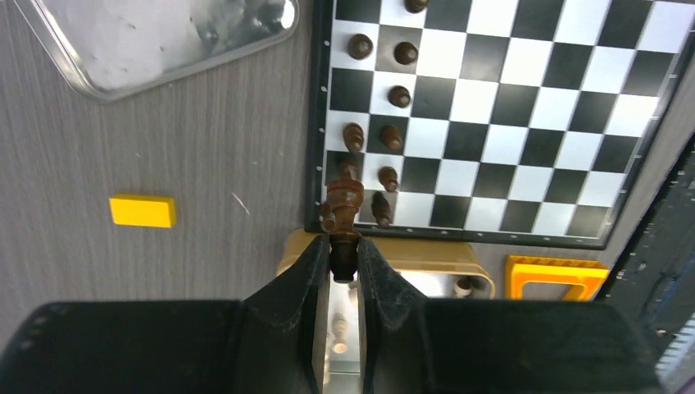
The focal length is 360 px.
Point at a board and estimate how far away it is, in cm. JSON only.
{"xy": [539, 81], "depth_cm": 26.7}
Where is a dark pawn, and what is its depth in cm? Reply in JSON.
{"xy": [361, 45], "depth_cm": 24.8}
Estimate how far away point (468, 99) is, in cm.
27.2
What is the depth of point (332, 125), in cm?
27.7
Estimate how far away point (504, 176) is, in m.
0.298
